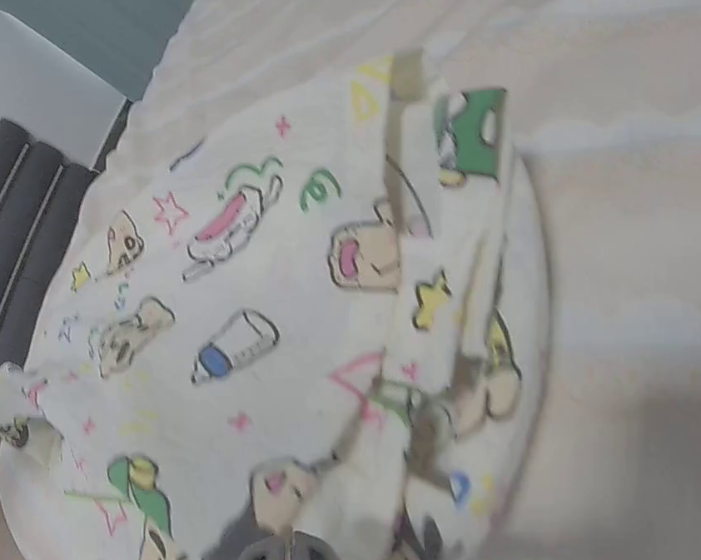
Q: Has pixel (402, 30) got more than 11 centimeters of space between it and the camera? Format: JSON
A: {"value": true}
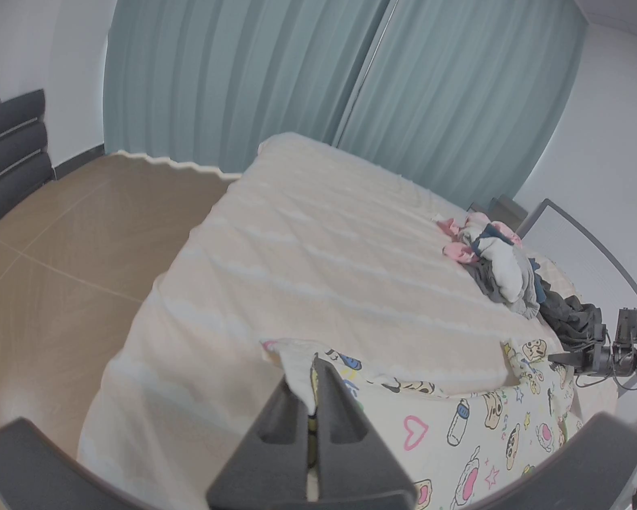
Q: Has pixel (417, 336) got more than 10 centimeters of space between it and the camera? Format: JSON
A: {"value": true}
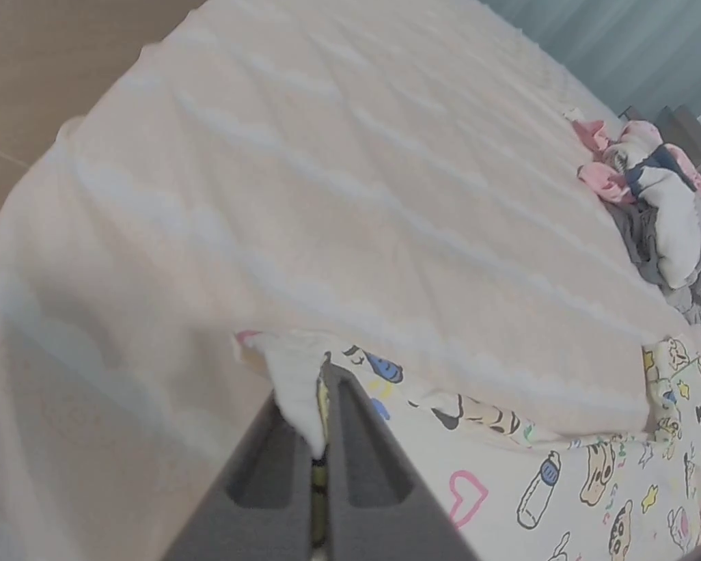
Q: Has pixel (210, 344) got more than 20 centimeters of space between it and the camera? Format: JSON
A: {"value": false}
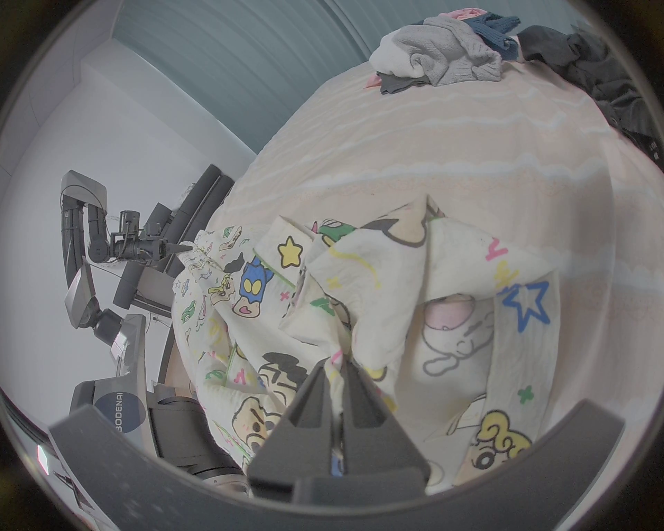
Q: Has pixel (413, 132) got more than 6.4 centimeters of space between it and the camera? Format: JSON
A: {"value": true}
